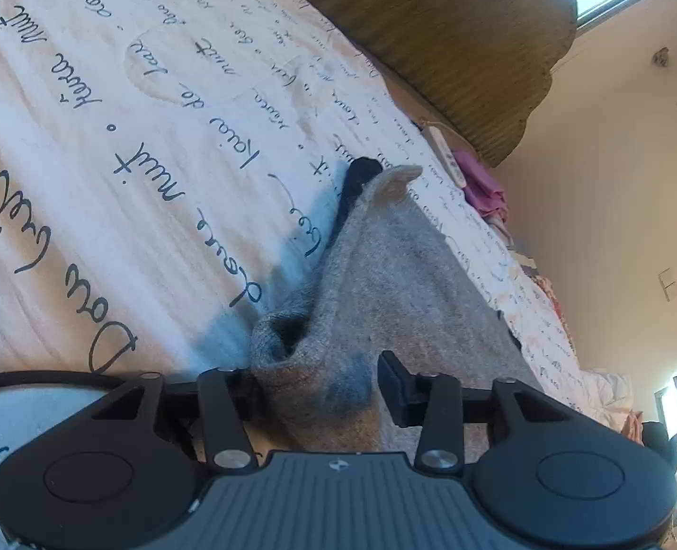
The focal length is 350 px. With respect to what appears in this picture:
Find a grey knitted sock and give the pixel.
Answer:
(389, 279)

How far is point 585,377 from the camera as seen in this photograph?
2.320 ft

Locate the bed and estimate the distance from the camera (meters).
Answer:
(105, 146), 0.120 meters

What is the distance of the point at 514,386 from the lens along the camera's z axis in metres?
0.091

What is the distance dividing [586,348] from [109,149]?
216.0 centimetres

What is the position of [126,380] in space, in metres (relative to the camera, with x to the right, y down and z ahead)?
(-0.067, 0.034, 0.094)

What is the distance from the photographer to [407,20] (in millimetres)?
792

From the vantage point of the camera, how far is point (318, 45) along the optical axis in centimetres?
38.2

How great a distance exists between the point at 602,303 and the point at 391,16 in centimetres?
177.0

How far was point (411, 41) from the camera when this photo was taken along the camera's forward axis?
0.876m

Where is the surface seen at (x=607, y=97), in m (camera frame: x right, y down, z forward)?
(1.647, -1.087, 1.485)

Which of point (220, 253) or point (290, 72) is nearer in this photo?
point (220, 253)

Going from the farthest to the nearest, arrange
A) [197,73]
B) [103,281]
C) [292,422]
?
[197,73], [292,422], [103,281]

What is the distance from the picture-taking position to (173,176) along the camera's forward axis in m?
0.144

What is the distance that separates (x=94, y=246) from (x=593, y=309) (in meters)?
2.131

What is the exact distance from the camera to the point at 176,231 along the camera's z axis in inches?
5.32

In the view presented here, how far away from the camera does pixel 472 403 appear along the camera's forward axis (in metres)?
0.097

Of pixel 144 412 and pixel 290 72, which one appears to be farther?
pixel 290 72

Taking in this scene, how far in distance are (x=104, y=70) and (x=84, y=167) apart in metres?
0.072
